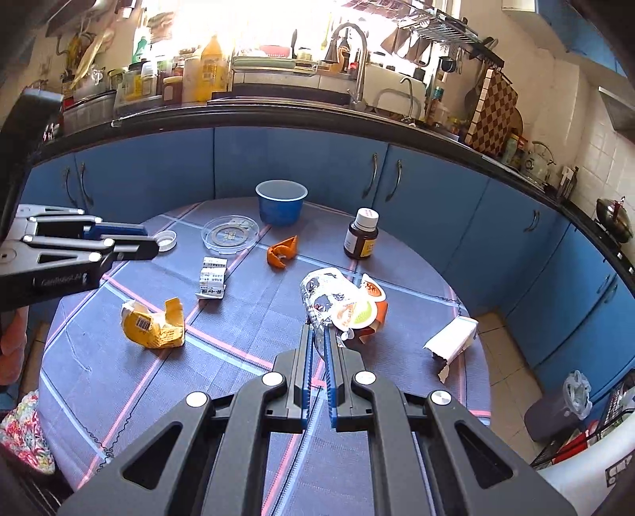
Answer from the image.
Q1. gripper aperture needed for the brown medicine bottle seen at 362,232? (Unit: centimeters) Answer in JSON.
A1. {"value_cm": 4.2}

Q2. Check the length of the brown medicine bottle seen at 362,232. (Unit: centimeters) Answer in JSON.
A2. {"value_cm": 7.6}

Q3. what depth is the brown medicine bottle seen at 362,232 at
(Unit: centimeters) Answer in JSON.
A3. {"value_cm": 33.1}

